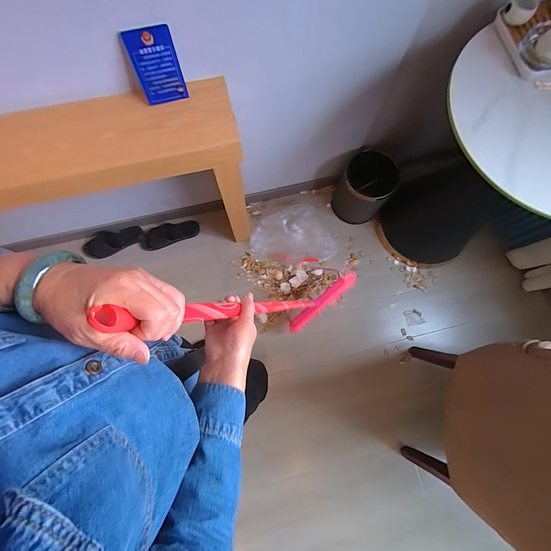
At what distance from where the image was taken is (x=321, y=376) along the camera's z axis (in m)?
1.203

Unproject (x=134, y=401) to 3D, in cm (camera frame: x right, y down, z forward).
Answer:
(-12.3, 11.0, 25.5)

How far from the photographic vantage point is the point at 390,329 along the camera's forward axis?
1.198m

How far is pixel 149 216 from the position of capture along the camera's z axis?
4.296 feet

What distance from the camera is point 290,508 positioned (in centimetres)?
105.5

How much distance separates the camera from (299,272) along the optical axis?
1.265m

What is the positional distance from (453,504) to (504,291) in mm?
765

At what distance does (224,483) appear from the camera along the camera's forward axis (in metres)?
0.325

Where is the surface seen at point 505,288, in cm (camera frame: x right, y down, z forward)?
(88.8, 5.0, 112.7)

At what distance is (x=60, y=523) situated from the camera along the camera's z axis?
153 mm

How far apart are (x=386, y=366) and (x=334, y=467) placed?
421 mm

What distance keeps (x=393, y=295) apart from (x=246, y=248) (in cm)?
66.9

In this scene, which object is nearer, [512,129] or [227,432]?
[227,432]

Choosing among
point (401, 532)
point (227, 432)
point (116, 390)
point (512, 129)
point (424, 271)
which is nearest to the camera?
point (116, 390)

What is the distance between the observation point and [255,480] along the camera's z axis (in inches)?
43.10

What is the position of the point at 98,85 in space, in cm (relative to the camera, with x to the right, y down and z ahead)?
(-43.9, -47.3, 72.5)

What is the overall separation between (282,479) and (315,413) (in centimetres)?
26.0

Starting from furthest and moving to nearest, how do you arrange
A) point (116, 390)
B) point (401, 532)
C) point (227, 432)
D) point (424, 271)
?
point (424, 271) > point (401, 532) > point (227, 432) > point (116, 390)

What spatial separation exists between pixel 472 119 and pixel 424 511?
3.859 feet

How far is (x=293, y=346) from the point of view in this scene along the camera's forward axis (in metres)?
1.205

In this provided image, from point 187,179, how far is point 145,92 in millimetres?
468

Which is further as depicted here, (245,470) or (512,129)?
(245,470)

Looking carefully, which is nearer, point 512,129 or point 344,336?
point 512,129
